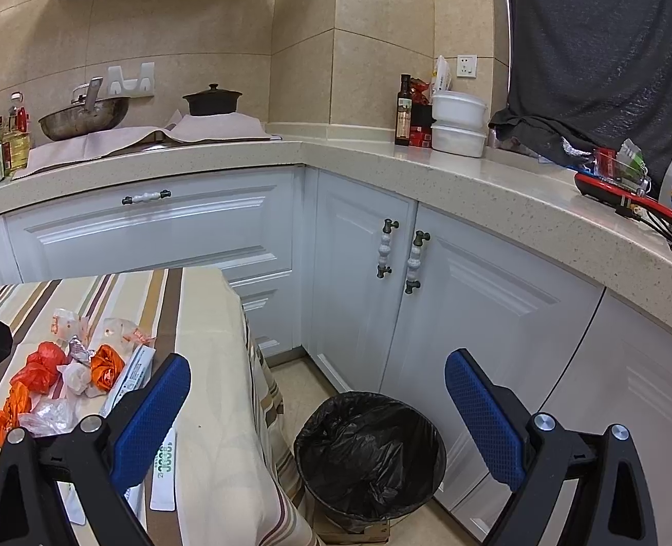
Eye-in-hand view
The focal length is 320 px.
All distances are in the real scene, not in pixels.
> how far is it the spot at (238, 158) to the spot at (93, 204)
About 367 millimeters
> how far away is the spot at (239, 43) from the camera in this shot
About 1001 millimeters
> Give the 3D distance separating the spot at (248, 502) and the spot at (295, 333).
About 866 millimeters
